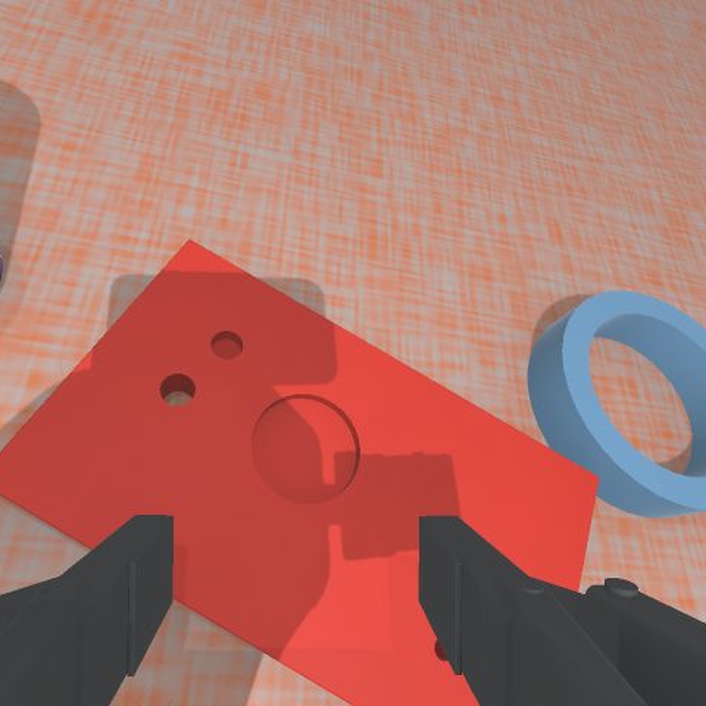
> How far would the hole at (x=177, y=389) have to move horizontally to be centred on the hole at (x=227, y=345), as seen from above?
25mm
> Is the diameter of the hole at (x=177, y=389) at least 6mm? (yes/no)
yes
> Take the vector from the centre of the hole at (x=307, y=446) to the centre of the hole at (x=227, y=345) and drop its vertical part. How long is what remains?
47mm
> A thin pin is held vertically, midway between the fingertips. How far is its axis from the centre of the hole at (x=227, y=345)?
77mm
